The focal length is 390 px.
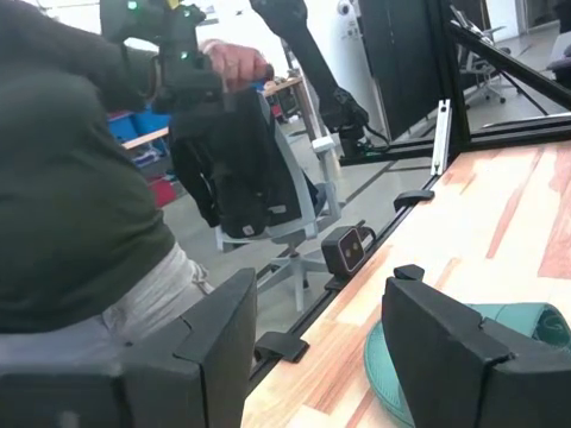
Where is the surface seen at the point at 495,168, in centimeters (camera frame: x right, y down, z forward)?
(34.7, -7.6, 63.6)

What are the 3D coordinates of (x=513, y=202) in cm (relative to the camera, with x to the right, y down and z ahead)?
(30.3, -1.5, 51.2)

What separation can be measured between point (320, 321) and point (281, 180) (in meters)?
1.19

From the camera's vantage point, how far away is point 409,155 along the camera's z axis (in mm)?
846

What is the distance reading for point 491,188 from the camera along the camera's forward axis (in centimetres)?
57.3

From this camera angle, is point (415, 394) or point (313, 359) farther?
point (313, 359)

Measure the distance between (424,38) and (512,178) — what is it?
1.024 ft

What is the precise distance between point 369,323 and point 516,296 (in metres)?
0.14

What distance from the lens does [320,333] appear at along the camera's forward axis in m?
0.40

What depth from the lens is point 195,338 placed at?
0.07 metres

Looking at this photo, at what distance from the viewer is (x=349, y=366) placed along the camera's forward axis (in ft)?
1.12

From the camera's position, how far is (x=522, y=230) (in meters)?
0.45

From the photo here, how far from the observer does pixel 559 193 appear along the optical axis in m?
0.49

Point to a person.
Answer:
[32, 192]

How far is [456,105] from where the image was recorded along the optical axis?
732 mm

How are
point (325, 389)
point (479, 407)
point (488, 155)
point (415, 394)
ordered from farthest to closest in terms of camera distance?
point (488, 155), point (325, 389), point (415, 394), point (479, 407)

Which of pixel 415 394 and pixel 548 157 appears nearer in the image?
pixel 415 394
